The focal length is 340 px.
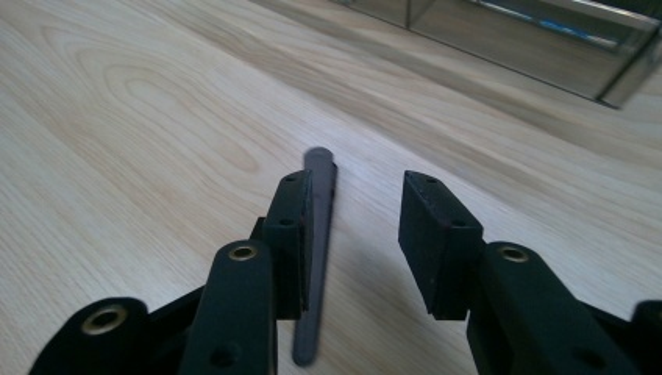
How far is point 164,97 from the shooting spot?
0.179 metres

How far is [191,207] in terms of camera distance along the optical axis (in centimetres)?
14.5

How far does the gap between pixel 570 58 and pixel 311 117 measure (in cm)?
12.9

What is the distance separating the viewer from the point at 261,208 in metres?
0.141

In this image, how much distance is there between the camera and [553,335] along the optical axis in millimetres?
49

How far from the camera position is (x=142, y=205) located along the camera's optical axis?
0.148m

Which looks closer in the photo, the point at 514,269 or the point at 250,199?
the point at 514,269

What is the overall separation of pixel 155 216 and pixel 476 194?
5.26 inches

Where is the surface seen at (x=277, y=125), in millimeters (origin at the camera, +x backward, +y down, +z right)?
(-162, -29, -25)

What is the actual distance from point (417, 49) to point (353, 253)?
0.116 m

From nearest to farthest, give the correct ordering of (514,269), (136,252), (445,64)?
1. (514,269)
2. (136,252)
3. (445,64)

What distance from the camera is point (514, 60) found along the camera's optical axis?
0.167 m

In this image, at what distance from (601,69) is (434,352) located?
0.498 ft

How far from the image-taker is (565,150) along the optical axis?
140 millimetres

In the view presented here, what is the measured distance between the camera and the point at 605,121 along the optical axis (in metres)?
0.145

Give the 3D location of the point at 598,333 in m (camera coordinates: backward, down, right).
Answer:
(-0.049, 0.021, 0.039)

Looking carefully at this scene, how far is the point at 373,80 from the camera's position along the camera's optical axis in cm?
17.0

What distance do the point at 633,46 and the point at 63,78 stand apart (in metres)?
0.304

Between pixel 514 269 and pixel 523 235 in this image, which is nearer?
pixel 514 269

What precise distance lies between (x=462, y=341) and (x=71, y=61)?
0.255 metres

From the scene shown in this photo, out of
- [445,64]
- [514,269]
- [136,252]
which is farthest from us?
[445,64]

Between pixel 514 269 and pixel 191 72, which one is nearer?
pixel 514 269

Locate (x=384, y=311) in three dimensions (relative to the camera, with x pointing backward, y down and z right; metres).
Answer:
(-0.117, 0.043, 0.019)
